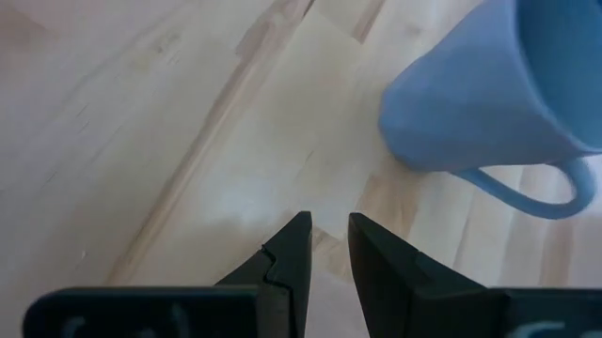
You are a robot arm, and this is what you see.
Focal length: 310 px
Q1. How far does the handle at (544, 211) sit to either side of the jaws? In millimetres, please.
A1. 119 mm right

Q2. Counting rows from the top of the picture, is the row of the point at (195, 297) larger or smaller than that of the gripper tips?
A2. larger

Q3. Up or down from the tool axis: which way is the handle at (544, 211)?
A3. down

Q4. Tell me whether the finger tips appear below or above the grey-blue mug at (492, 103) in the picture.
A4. below

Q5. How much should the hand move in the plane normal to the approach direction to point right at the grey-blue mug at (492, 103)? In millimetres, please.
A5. 69 mm right / 39 mm up

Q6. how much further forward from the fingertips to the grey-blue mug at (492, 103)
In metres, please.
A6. 0.033 m

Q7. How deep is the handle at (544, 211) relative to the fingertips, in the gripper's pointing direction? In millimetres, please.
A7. 49 mm

